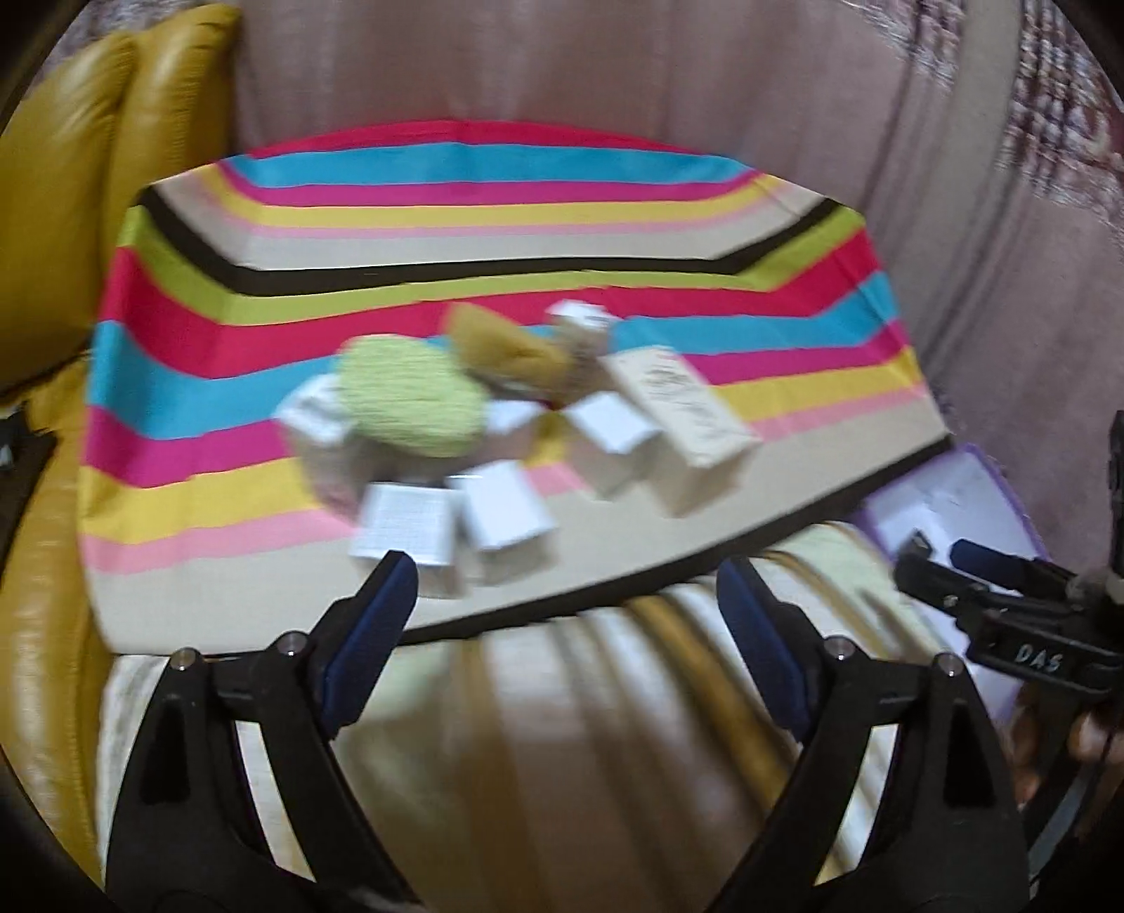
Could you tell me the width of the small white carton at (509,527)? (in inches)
around 1.5 inches

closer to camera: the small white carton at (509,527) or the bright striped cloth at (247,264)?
the small white carton

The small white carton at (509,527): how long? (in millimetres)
around 58 millimetres

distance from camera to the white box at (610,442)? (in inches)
around 8.9 inches

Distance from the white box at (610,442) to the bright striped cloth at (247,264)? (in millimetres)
around 419 millimetres

